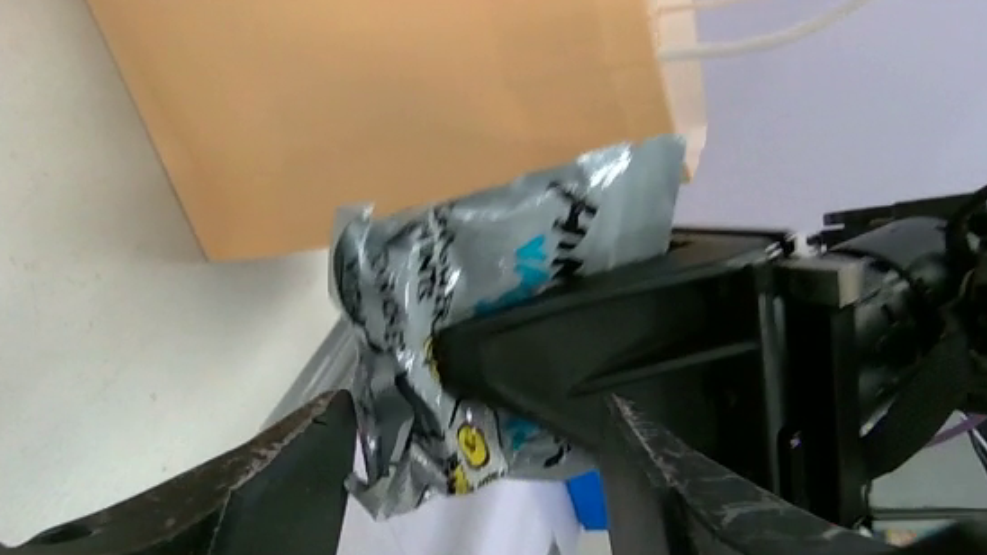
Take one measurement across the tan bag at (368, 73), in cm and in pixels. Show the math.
Real size ≈ 29.8 cm
Edge pixels: (123, 73), (699, 73)
Size in pixels = 699 − 123 = 576 px
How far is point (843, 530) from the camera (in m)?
0.07
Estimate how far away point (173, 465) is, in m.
0.37
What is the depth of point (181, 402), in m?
0.38
